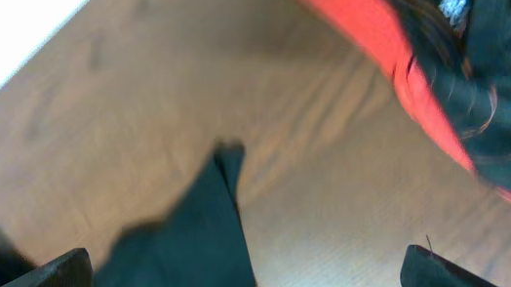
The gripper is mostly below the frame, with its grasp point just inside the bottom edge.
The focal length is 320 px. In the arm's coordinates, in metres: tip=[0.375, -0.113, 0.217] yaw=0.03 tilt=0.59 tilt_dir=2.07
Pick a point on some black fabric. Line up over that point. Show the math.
Black fabric: pixel (491, 65)
Where the gripper would land: (310, 212)
Offset right in the image ≈ 0.150 m
Offset up in the image ≈ 0.125 m
Image right, in the arm's axes = (cos(yaw), sin(yaw)) = (cos(0.03), sin(0.03)) = (1.000, 0.030)
Image up, in the arm's axes = (-sin(yaw), cos(yaw)) = (-0.030, 1.000)
Move = offset right × image right + offset up × image up = 0.150 × (1.000, 0.030) + 0.125 × (-0.030, 1.000) = (0.146, 0.130) m
New position = tip + move = (0.375, -0.113) + (0.146, 0.130) = (0.521, 0.017) m
Length of the move = √(0.146² + 0.130²) = 0.195 m
Already lined up (within 0.02 m)? 0.195 ≥ 0.02, so no
